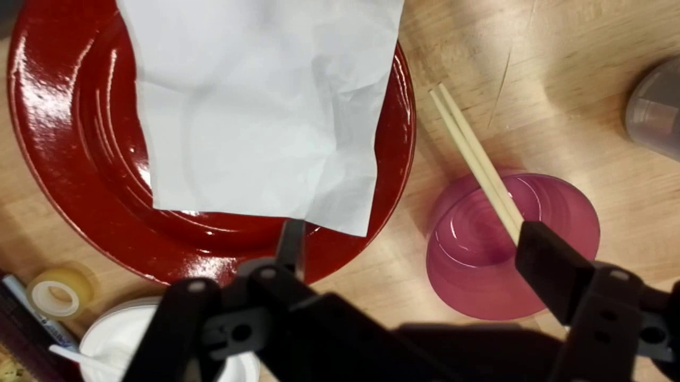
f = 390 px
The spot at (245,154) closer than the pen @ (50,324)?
Yep

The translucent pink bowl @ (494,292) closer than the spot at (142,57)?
Nope

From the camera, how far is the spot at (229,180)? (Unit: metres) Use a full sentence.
Measured from the camera, the spot at (229,180) is 0.286 metres away.

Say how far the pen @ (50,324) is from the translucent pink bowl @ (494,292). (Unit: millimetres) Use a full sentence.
The direct distance between the pen @ (50,324) and the translucent pink bowl @ (494,292) works out to 369 millimetres.

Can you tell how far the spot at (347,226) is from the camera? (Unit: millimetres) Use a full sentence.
The spot at (347,226) lies at roughly 282 millimetres from the camera.

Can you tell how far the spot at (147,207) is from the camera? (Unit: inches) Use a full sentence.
In this image, the depth of the spot at (147,207) is roughly 11.6 inches.

